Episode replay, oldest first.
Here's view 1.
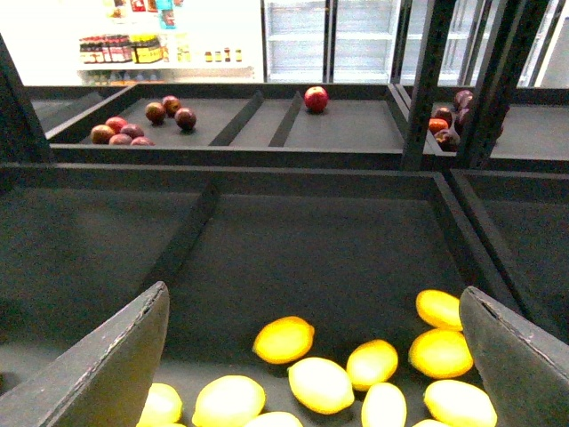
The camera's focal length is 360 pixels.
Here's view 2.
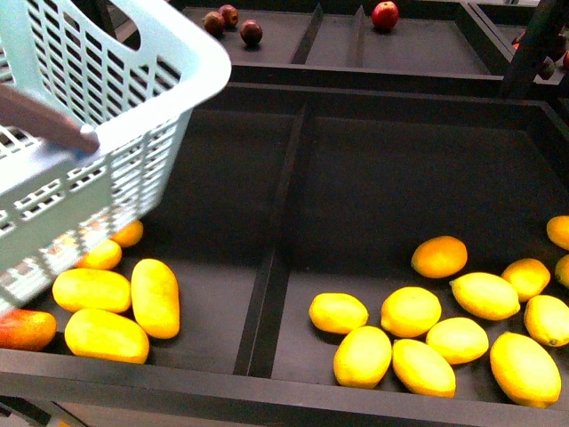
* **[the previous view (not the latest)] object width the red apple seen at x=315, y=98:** 10 centimeters
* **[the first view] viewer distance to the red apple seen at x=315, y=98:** 147 centimeters
